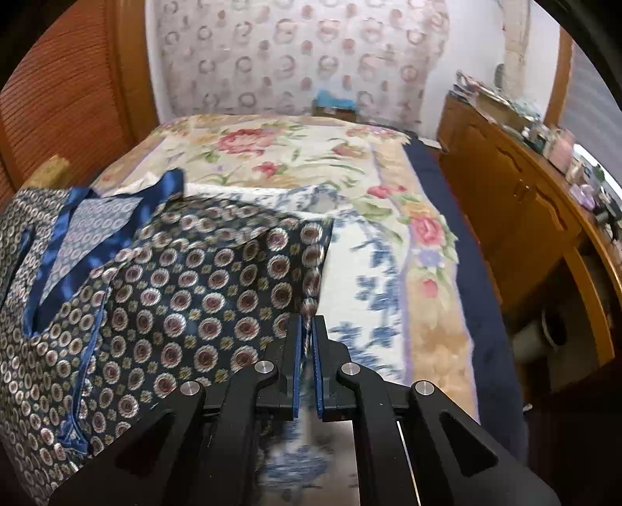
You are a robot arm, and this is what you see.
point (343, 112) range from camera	56.1 inches
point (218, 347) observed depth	5.5 inches
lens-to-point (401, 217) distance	24.3 inches
